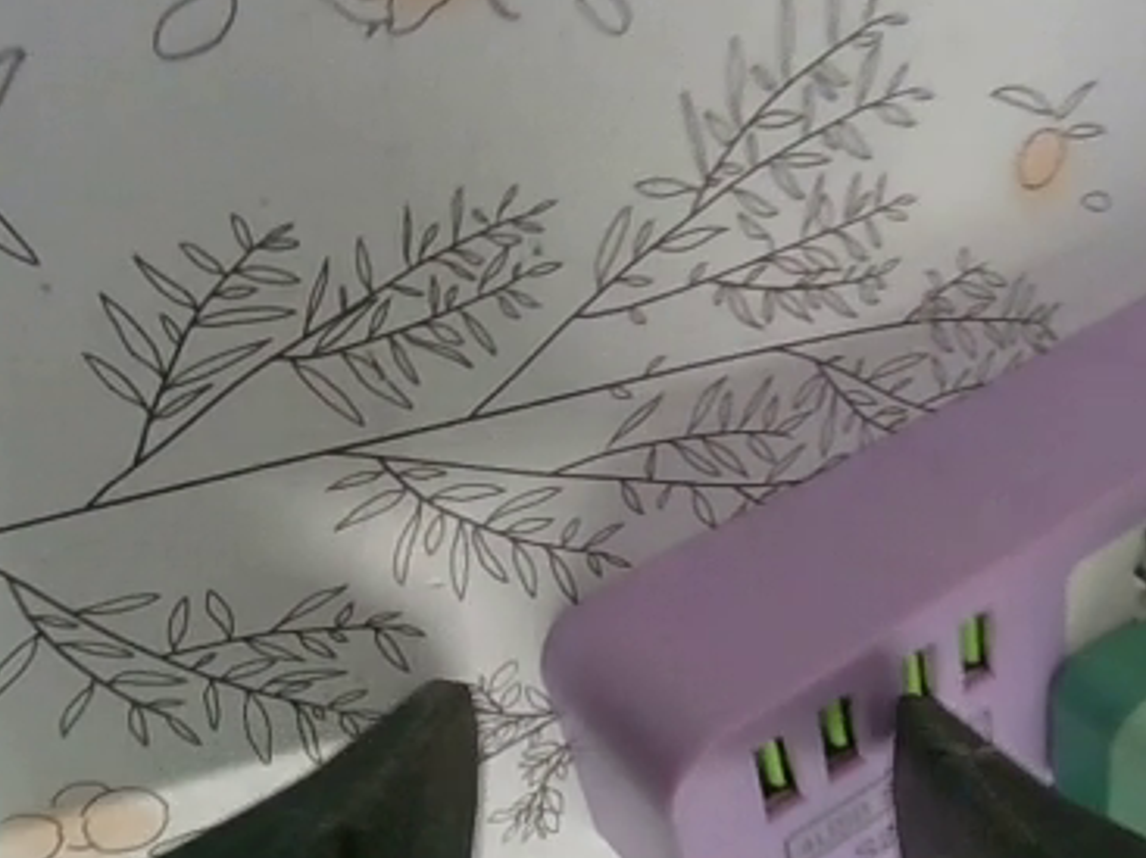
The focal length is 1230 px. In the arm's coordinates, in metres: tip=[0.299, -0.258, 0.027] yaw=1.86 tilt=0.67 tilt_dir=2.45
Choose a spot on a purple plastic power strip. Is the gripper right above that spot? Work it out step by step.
Purple plastic power strip: pixel (722, 647)
Spot straight below the gripper: (682, 711)
Error right in the picture ≈ 0.004 m
Error up in the picture ≈ 0.010 m
Picture right, in the arm's axes = (cos(yaw), sin(yaw)) = (cos(1.86), sin(1.86)) = (-0.285, 0.958)
Picture up, in the arm's axes = (-sin(yaw), cos(yaw)) = (-0.958, -0.285)
Move = error right · picture right + error up · picture up = 0.004 · (-0.285, 0.958) + 0.010 · (-0.958, -0.285) = (-0.011, 0.001) m
Target = tip + move = (0.299, -0.258) + (-0.011, 0.001) = (0.288, -0.257) m
Length of the move = √((-0.011)² + 0.001²) = 0.011 m
Lined up (within 0.02 m)? 0.011 < 0.02, so yes
